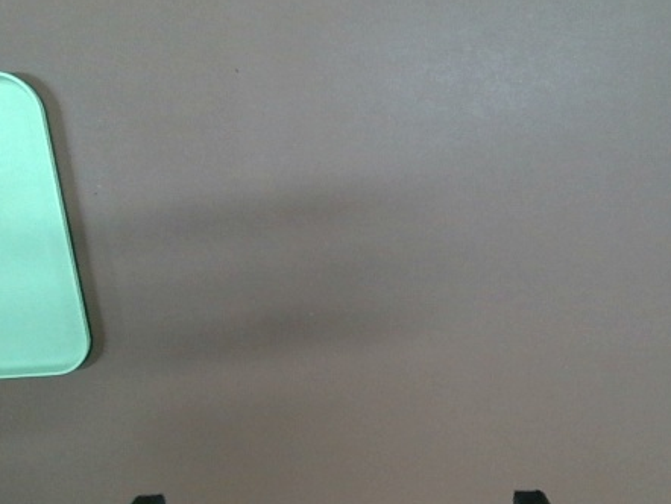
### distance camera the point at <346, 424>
roughly 55.4 centimeters

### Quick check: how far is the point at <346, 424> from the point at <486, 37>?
roughly 36.5 centimeters

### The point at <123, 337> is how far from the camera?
roughly 55.6 centimeters

